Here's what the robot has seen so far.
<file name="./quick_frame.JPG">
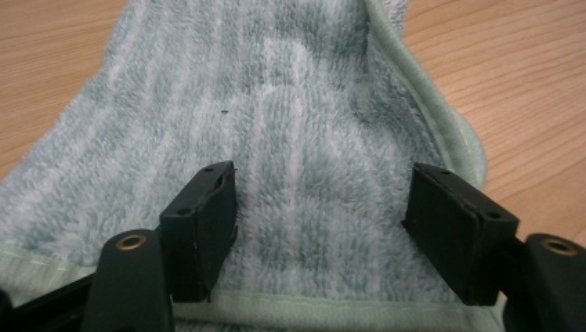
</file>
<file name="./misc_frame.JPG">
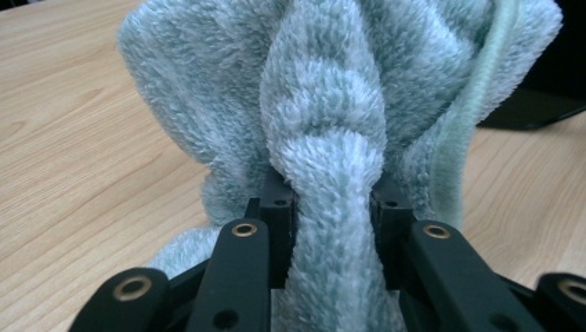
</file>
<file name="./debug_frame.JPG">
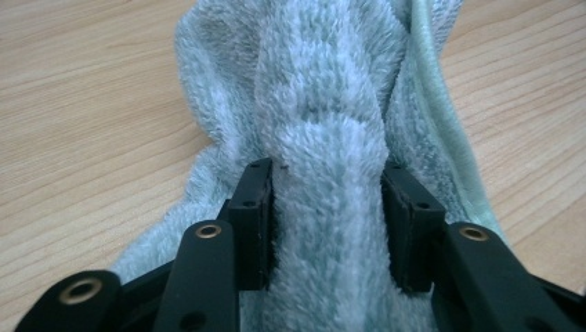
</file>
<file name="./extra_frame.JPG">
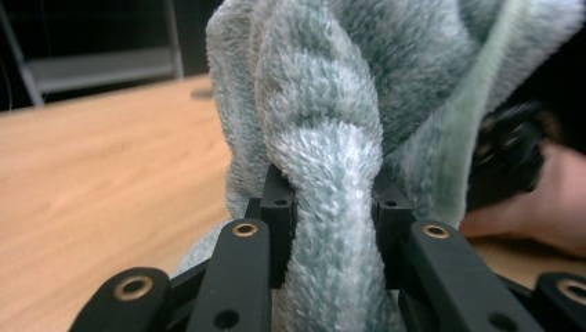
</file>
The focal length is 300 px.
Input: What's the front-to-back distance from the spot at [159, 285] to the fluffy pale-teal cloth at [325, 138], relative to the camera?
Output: 0.025 m.
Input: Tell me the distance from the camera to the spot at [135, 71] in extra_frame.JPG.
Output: 1.745 m.
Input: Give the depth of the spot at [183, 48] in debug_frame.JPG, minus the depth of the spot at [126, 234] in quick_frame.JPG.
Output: 0.037 m.
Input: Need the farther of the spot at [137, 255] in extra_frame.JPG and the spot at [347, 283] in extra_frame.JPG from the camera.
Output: The spot at [137, 255] in extra_frame.JPG.
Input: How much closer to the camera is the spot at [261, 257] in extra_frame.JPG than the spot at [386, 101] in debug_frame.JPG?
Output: 0.034 m.
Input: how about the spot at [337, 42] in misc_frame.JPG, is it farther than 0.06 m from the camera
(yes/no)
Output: Yes.
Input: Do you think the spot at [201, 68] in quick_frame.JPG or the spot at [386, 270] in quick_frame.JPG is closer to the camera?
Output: The spot at [386, 270] in quick_frame.JPG.
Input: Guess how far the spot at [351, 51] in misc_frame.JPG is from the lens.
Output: 0.076 m.
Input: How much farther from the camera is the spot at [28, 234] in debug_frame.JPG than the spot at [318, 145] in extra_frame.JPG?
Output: 0.039 m.
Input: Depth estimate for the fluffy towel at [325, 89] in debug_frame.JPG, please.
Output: 0.078 m.
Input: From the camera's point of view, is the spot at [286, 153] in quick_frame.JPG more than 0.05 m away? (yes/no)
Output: Yes.
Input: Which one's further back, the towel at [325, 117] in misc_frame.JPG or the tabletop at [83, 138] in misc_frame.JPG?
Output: The tabletop.
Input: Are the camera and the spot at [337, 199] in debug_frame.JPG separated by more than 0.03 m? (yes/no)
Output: Yes.
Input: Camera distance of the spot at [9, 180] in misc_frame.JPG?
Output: 0.160 m.
